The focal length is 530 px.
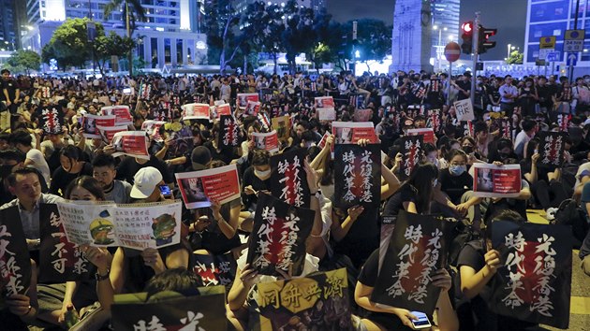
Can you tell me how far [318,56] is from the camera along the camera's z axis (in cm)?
6438

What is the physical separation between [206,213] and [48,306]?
59.5 inches

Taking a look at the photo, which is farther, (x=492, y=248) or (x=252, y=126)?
(x=252, y=126)

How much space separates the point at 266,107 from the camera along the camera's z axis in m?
14.9

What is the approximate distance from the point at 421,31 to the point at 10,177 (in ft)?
141

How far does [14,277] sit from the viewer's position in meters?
3.52

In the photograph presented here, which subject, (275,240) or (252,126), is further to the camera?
(252,126)

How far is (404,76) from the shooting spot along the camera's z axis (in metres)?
22.6

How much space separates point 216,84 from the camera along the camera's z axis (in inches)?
926

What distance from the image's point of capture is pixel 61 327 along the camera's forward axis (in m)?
4.10

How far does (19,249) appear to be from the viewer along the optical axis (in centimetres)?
352

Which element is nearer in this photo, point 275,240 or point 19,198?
point 275,240

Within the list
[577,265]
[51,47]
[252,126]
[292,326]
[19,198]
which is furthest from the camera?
[51,47]

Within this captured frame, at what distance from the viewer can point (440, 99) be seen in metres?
16.4

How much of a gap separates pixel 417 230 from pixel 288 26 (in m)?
54.8

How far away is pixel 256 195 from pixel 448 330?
2794 mm

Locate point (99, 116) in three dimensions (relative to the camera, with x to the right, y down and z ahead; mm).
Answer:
(-3086, -777, 8305)

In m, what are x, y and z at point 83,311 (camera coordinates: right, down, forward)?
(-1.61, 1.12, 4.00)

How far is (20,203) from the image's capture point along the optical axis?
4543mm

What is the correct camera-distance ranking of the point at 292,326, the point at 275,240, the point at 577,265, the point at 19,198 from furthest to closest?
the point at 577,265, the point at 19,198, the point at 275,240, the point at 292,326

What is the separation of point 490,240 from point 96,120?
663cm

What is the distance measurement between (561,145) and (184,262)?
6142mm

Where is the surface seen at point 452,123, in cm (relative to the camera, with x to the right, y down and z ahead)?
(350, -93, 1167)
